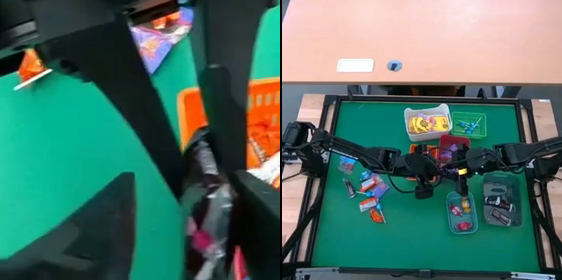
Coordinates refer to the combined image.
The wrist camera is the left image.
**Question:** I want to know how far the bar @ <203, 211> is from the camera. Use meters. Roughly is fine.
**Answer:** 0.09 m.

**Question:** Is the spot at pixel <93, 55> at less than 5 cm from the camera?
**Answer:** No.

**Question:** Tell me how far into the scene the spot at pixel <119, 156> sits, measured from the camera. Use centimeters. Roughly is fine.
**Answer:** 32 cm.

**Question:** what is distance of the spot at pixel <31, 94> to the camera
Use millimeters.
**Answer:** 380 mm.

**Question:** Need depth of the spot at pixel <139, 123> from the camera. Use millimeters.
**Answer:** 116 mm.

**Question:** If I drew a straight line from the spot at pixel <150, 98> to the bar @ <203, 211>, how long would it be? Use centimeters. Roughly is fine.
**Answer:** 4 cm.

